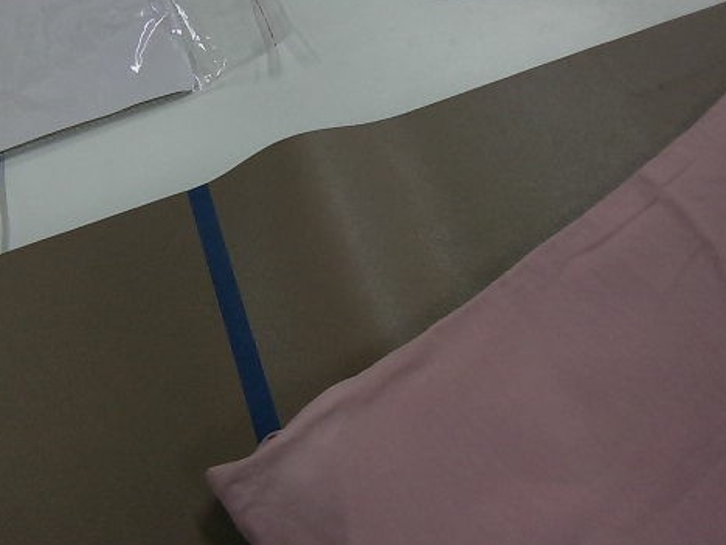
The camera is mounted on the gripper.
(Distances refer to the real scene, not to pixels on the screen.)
The Euclidean distance from the point at (x=570, y=308) to the point at (x=235, y=79) measures 31 centimeters.
The photo places the point at (x=312, y=488) at a depth of 26 centimeters.
The point at (x=610, y=62) appears at a camera distance of 34 centimeters.
